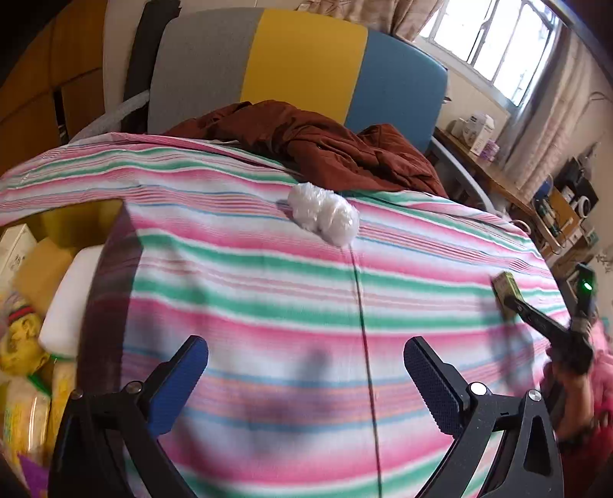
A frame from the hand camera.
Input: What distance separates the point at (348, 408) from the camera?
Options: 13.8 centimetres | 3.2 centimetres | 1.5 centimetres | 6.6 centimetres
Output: 13.8 centimetres
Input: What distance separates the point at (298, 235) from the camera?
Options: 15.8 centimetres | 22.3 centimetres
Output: 22.3 centimetres
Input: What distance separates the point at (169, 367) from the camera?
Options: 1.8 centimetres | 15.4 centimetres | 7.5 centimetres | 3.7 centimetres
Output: 7.5 centimetres
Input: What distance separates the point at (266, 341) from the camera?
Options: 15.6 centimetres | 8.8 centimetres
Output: 15.6 centimetres
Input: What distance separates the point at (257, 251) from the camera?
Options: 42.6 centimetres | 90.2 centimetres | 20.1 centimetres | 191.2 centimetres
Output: 20.1 centimetres
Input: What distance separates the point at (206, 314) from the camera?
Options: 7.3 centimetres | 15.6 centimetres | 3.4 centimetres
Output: 15.6 centimetres
